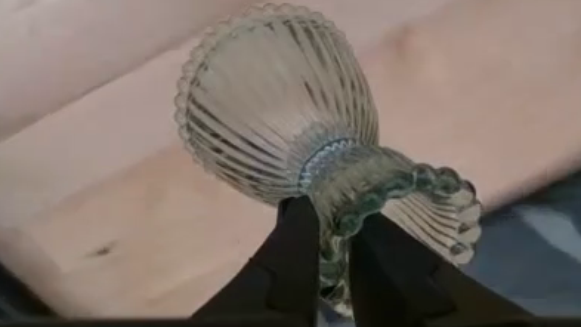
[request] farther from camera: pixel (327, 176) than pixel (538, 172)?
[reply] No
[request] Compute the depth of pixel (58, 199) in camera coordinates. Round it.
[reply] 28 cm
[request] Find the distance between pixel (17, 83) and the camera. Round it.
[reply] 24 cm
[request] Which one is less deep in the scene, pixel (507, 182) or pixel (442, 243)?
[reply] Pixel (442, 243)
